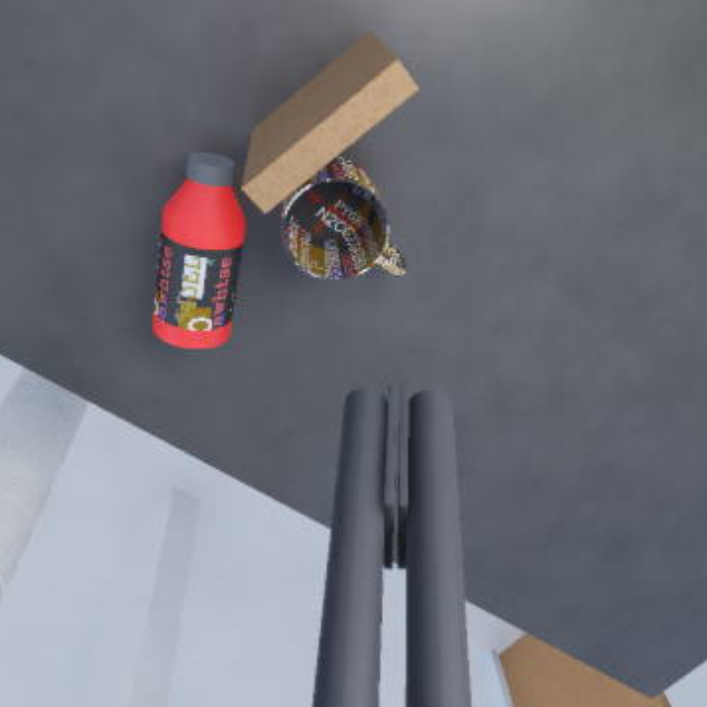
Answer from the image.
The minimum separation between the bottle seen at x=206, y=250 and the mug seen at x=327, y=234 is 1.0 inches.
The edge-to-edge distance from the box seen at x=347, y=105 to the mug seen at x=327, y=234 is 0.7 inches.
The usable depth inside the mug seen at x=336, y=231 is 2.5 inches.
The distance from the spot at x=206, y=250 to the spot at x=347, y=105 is 6.4 inches.
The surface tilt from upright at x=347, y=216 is 90°.
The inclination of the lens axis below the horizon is 59°.
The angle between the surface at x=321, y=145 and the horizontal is 0°.
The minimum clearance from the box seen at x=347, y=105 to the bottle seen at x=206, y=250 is 0.8 inches.
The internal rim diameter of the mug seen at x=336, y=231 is 2.7 inches.
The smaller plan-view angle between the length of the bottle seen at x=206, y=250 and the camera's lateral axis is 78°.
